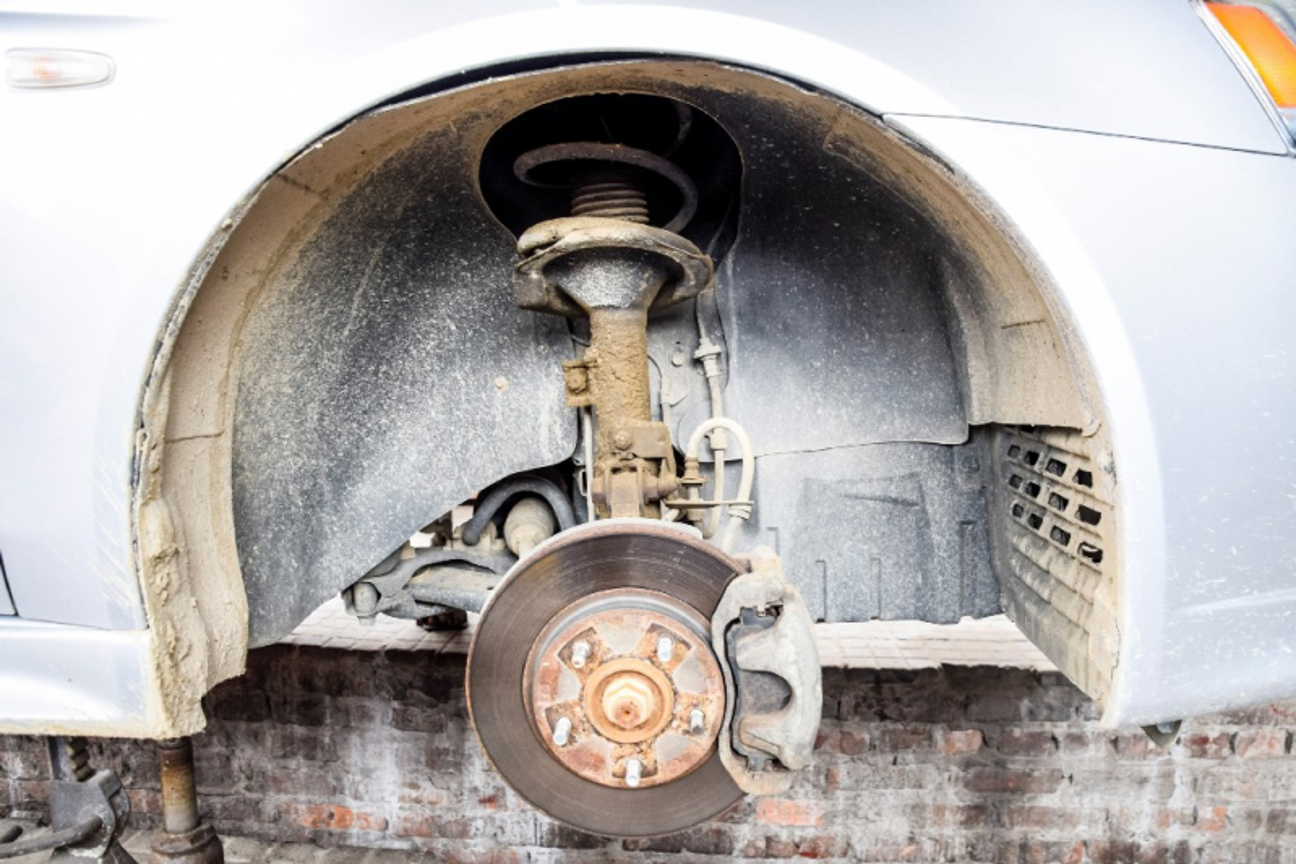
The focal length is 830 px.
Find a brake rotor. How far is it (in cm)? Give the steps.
Position in the image: (607, 678)
Opposite edges: (600, 522), (613, 834)
Size in pixels = √((613 − 600)² + (834 − 522)²) = 312 px
True size ≈ 28.5 cm
Depth = focal length × true size ÷ size in pixels = 830 × 28.5 ÷ 312 = 75.8 cm
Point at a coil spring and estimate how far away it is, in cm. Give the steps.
Position in the image: (610, 180)
Opposite edges: (518, 159), (696, 200)
Size in pixels = √((696 − 518)² + (200 − 159)²) = 183 px
True size ≈ 19.3 cm
Depth = focal length × true size ÷ size in pixels = 830 × 19.3 ÷ 183 = 87.5 cm
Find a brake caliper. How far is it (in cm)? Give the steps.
Position in the image: (766, 676)
Opposite edges: (763, 547), (769, 793)
Size in pixels = √((769 − 763)² + (793 − 547)²) = 246 px
True size ≈ 21.5 cm
Depth = focal length × true size ÷ size in pixels = 830 × 21.5 ÷ 246 = 72.5 cm
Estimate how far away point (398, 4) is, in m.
0.648
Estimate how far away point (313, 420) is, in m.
0.884
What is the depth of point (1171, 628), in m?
0.679
